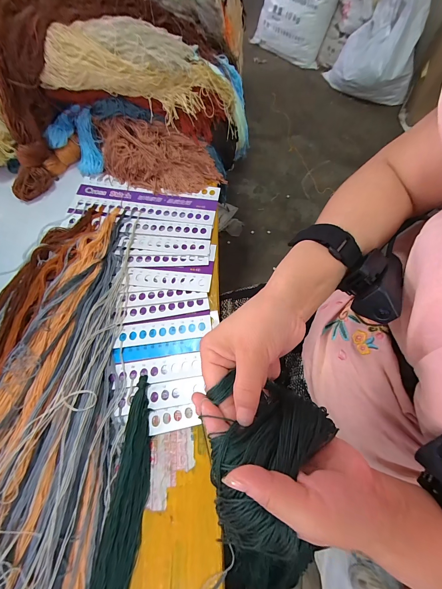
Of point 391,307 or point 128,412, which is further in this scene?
point 128,412

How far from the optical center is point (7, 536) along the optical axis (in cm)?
25.5

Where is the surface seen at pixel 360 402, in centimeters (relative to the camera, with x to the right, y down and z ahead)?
(14.9, 11.6, 27.6)

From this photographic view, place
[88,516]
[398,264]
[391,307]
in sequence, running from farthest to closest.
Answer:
[88,516] > [398,264] > [391,307]

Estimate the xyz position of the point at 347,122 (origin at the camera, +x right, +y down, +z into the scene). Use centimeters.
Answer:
(60.4, -82.4, 123.7)

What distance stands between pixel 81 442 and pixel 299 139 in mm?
1403

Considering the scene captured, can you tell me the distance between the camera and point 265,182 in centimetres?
116.7

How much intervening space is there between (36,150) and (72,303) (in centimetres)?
25.9

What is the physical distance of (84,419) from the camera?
297 millimetres

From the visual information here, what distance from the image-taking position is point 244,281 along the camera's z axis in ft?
3.358

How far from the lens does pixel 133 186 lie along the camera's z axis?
1.444 ft

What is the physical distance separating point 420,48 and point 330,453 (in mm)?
2065

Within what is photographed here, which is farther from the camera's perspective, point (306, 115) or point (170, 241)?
point (306, 115)

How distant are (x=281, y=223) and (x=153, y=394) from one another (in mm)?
942

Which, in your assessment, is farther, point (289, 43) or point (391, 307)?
point (289, 43)

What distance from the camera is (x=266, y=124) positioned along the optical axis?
1237 millimetres

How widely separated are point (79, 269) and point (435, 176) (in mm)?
418

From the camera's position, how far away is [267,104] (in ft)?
4.137

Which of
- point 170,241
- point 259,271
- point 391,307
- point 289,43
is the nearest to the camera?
point 391,307

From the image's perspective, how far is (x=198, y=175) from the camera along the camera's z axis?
17.28 inches

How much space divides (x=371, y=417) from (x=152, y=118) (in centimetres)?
49.4

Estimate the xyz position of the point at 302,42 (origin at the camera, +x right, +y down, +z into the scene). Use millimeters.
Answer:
(382, -1177, 1207)

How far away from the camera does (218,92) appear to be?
15.97 inches
